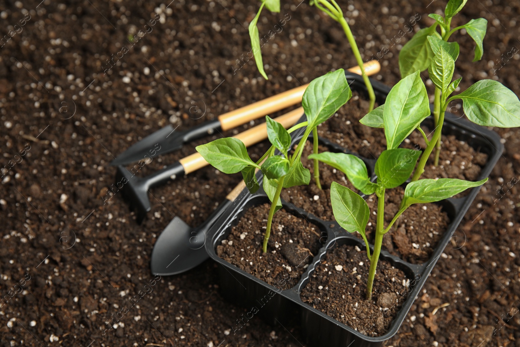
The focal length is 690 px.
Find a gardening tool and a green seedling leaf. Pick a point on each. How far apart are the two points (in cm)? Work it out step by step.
Gardening tool: at (222, 122), depth ≈ 52.9 cm
Green seedling leaf: at (435, 190), depth ≈ 33.4 cm
Offset in the image plane ≈ 12.3 cm
Depth offset = 52.9 - 33.4 = 19.5 cm
Total distance = sqrt(offset in the image plane^2 + depth offset^2) = sqrt(12.3^2 + 19.5^2) = 23.1 cm
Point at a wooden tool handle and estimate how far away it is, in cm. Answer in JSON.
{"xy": [279, 102], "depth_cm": 53.6}
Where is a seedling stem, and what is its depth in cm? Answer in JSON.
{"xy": [377, 242], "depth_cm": 37.0}
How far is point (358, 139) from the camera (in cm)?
47.0
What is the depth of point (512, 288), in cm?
46.9
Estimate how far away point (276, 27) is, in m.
0.62
